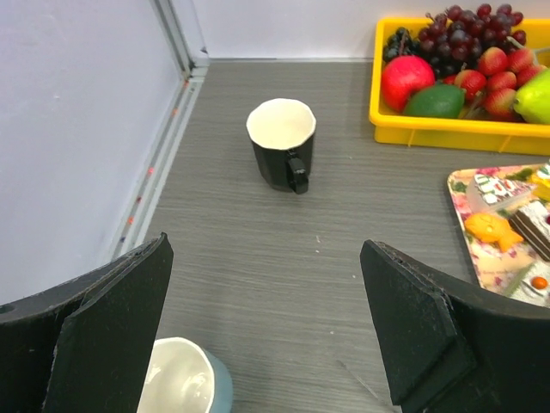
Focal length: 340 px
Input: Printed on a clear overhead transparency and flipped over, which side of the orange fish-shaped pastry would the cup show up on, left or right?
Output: right
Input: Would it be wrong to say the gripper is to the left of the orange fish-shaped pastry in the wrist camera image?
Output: no
